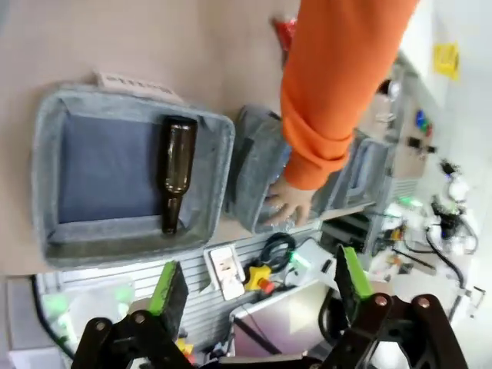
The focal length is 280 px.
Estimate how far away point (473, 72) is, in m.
2.342
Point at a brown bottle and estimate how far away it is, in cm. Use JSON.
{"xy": [178, 134], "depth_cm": 38.9}
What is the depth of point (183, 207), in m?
0.483
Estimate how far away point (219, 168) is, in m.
0.445
